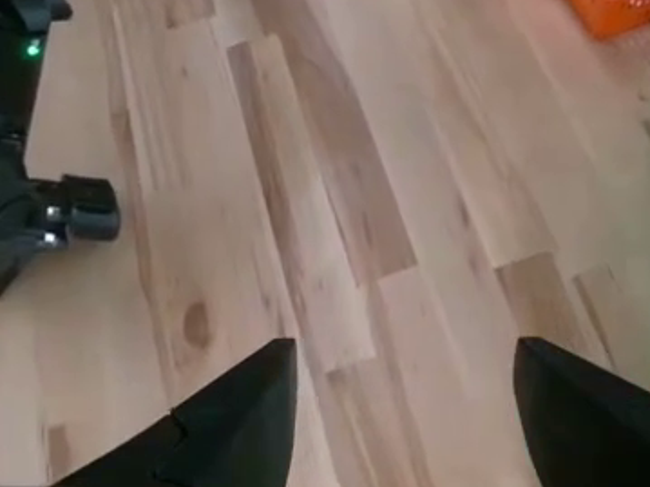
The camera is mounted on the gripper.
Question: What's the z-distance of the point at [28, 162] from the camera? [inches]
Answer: 18.8 in

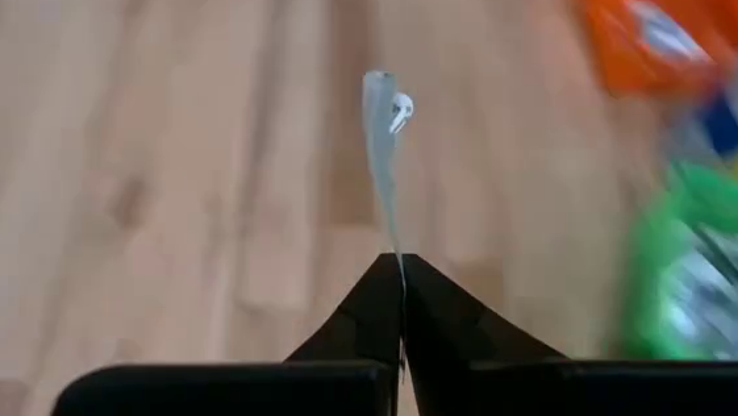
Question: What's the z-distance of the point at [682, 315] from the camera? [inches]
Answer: 9.2 in

